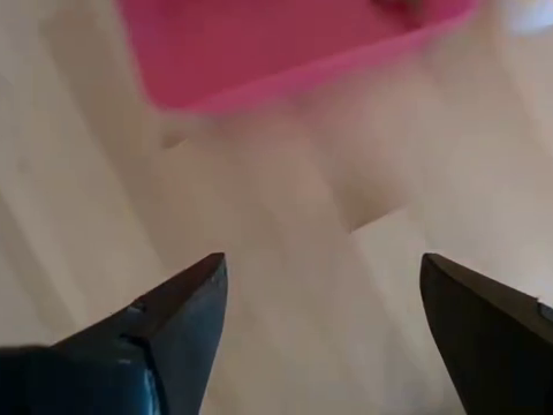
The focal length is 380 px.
fingertips to the pink tray @ x=230, y=53 under 0.1 meters?
A) Yes
B) No
B) No
